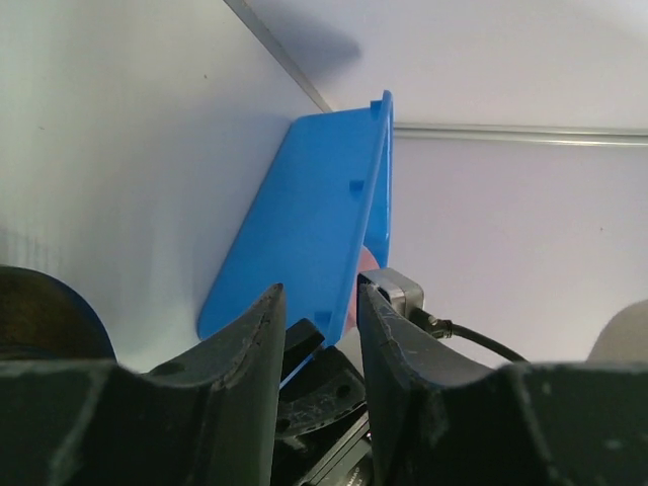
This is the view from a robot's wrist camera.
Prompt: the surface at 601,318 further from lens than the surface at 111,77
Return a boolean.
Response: True

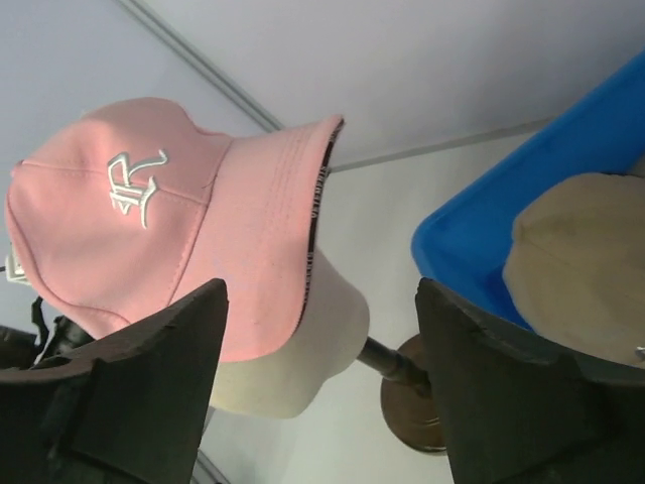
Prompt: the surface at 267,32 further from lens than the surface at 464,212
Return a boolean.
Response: True

